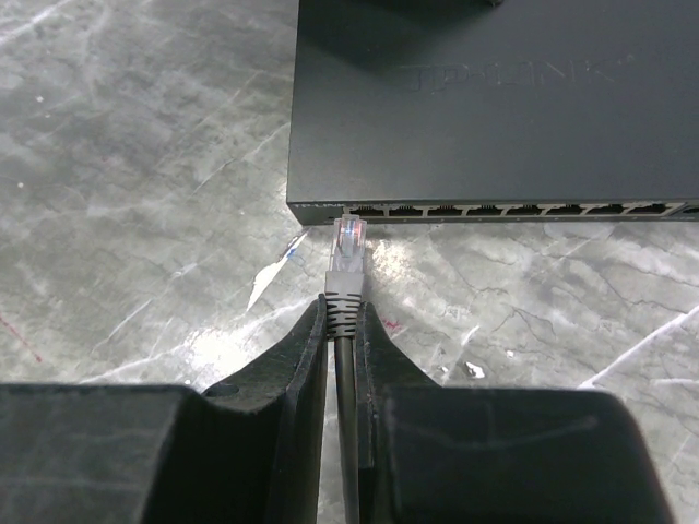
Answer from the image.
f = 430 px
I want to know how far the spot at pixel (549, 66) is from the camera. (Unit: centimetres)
15.9cm

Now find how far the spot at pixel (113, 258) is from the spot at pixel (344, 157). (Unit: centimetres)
11.0cm

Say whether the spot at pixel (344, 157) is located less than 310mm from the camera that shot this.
yep

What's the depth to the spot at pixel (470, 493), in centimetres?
2.9cm

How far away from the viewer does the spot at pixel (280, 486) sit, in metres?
0.061m

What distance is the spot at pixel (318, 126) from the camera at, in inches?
6.3in

